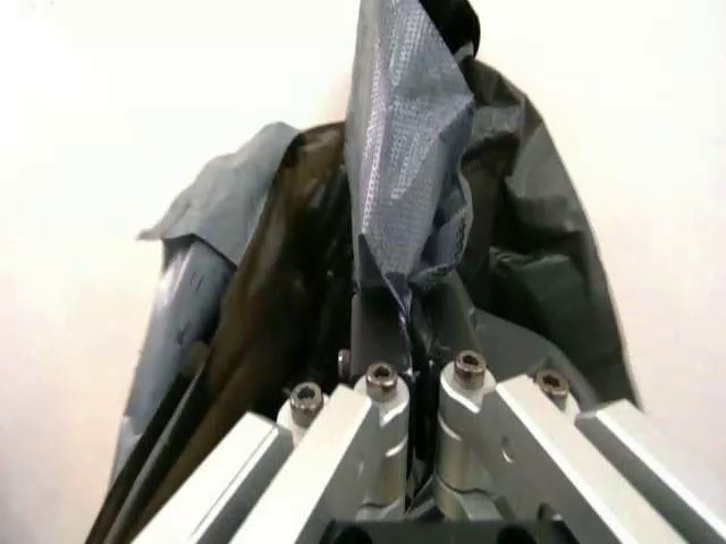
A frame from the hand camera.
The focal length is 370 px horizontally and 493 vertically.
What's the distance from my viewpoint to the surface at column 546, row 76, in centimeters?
roughly 29.5 cm

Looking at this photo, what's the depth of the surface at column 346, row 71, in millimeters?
roughly 340 mm

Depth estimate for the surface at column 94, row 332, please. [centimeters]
roughly 46.8 cm

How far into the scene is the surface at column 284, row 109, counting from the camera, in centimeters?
roughly 36.4 cm

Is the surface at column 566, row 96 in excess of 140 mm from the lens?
yes

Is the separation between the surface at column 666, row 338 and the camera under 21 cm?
no

